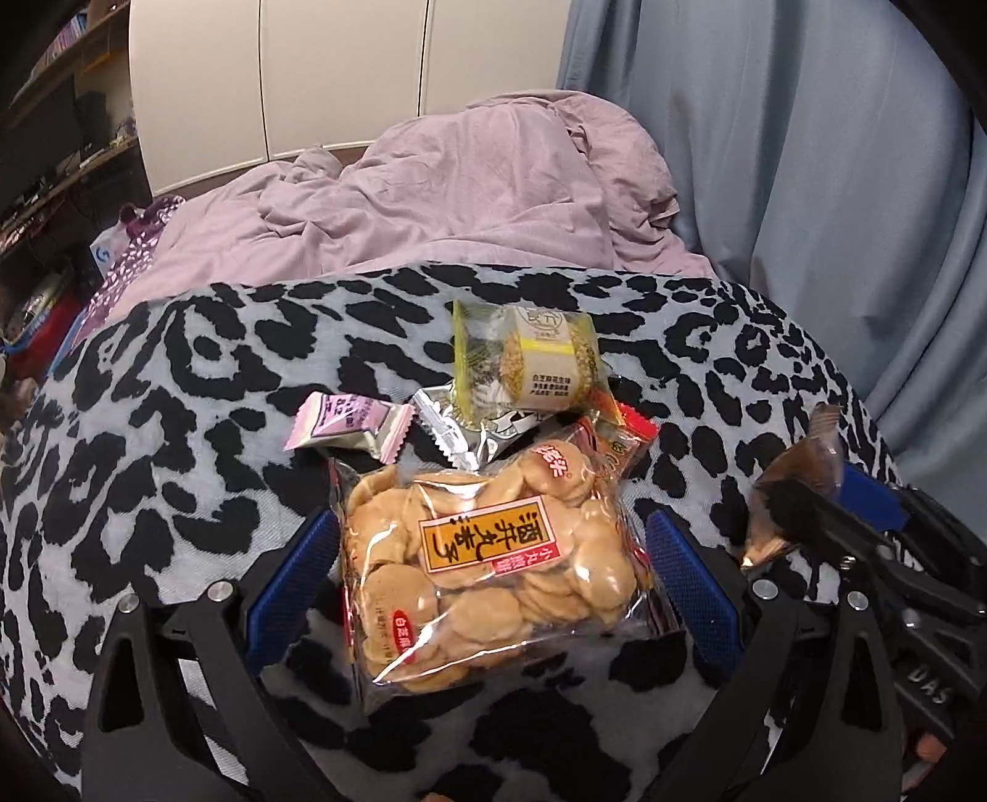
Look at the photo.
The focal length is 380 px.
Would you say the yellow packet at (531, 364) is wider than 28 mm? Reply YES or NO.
YES.
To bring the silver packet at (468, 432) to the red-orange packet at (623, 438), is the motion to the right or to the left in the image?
Right.
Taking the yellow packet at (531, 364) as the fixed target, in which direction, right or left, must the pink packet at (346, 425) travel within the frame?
Right.
